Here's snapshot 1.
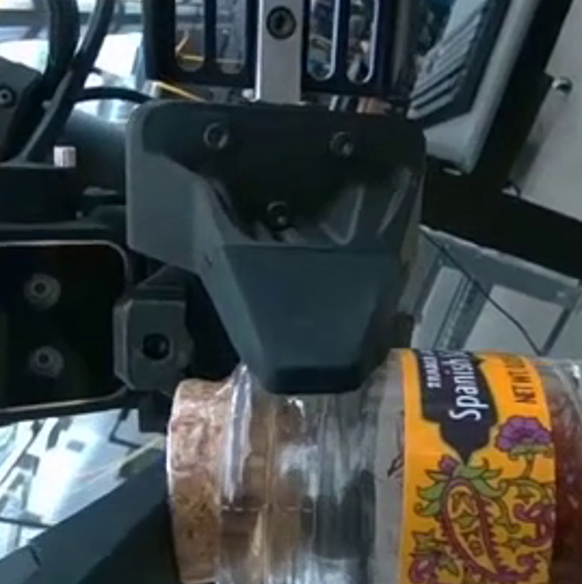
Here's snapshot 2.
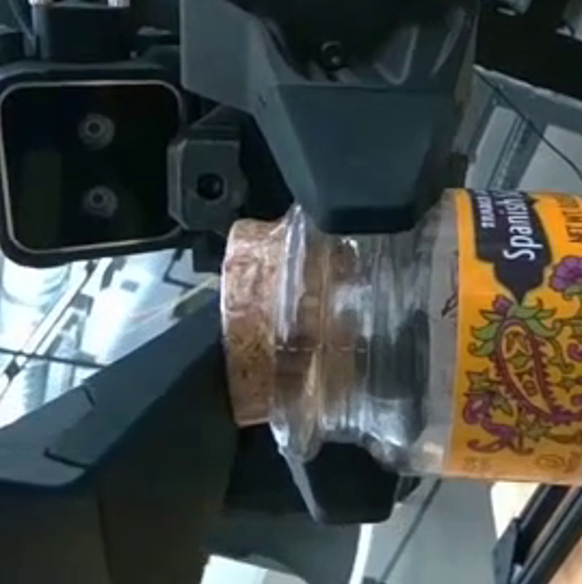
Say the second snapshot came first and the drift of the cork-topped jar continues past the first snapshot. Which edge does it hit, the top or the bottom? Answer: the bottom
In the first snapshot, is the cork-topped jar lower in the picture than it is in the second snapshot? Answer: yes
